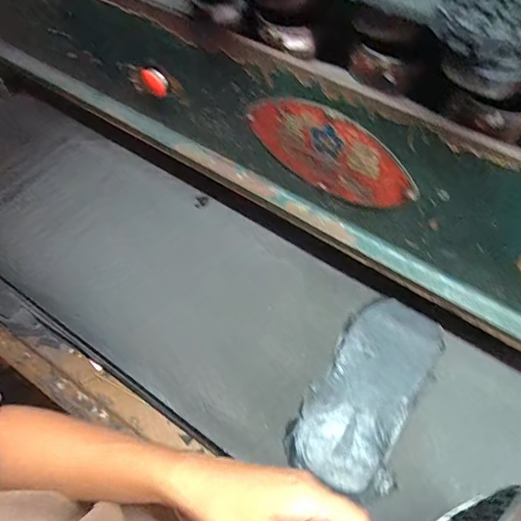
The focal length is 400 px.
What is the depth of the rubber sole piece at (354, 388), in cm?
57.2
